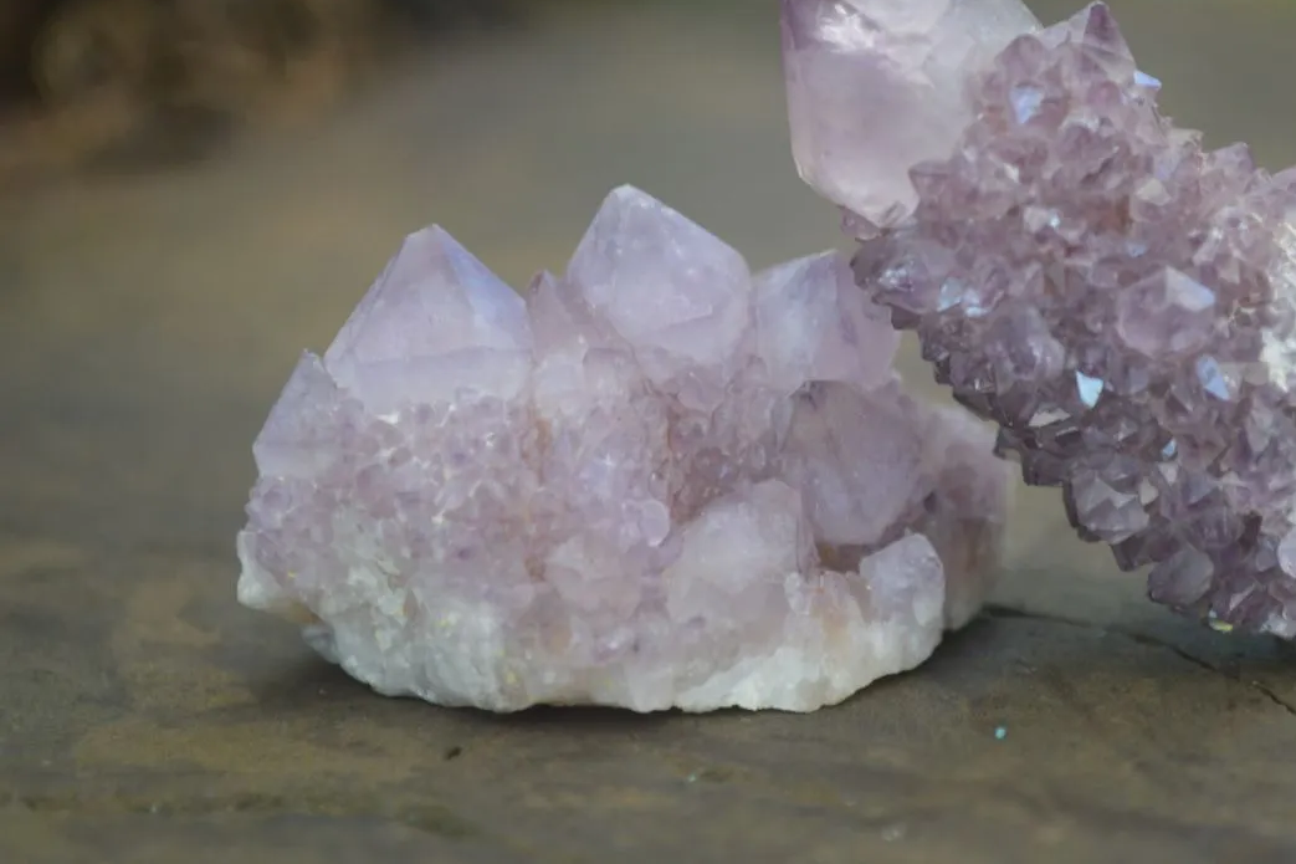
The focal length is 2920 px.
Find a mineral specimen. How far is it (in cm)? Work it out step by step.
Pixel: (618, 481)
Edge pixels: (259, 468), (1004, 495)
Apparent span = √((1004 - 259)² + (495 - 468)²) = 745 px
Real span ≈ 6.2 cm
Depth = focal length · real span / apparent span = 2920 · 6.2 / 745 = 24.3 cm
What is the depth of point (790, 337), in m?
0.251
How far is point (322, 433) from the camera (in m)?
0.241
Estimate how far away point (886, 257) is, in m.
0.236
